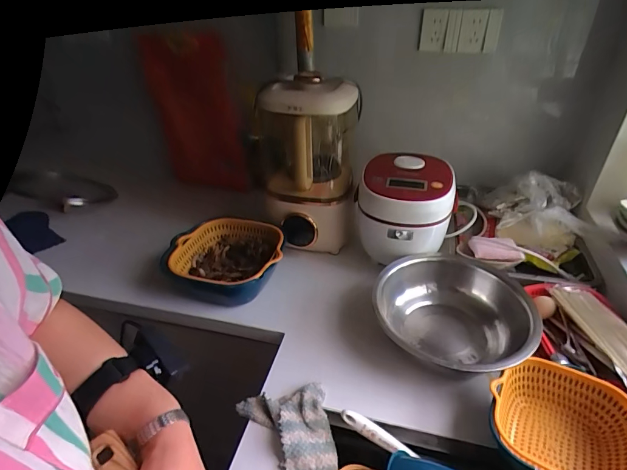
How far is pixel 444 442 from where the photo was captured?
565mm

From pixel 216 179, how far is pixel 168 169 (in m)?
0.224

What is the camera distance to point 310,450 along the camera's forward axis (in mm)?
541

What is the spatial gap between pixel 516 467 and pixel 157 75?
3.797 feet

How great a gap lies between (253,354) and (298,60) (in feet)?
2.162

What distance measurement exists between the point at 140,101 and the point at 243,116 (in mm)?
514

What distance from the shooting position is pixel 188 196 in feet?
4.256

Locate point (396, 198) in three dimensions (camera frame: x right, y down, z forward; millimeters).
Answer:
(164, -72, 743)

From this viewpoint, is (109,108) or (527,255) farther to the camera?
(109,108)

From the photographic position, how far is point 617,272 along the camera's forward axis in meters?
0.766

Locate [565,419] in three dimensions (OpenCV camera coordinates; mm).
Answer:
(385, 281, 571)

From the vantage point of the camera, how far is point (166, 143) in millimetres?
1246

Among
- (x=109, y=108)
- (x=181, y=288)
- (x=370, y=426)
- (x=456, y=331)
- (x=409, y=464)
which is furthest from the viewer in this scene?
(x=109, y=108)

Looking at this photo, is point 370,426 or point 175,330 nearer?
point 370,426

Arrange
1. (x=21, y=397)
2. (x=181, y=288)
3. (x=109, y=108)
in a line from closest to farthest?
(x=21, y=397), (x=181, y=288), (x=109, y=108)

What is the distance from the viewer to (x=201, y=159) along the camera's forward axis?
1156 millimetres

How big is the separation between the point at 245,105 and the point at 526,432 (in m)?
0.858

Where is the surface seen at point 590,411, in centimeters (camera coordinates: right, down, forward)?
(41.2, 26.3, 55.8)

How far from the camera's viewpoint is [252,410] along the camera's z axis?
0.603 meters

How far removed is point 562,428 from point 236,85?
0.918 meters

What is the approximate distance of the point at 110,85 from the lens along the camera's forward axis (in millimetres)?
1244

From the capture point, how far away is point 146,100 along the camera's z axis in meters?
1.214
